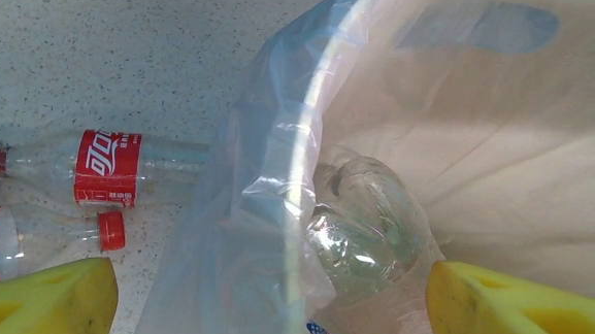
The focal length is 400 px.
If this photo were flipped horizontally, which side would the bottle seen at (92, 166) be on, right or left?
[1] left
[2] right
2
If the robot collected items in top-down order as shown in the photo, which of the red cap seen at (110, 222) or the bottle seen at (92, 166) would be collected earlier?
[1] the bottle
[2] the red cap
1
